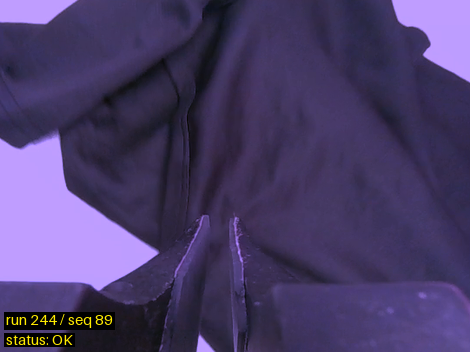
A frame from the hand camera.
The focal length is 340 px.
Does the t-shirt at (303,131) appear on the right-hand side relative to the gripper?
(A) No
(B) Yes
B
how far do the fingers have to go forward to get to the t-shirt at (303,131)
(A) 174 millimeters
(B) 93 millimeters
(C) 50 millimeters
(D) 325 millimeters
B
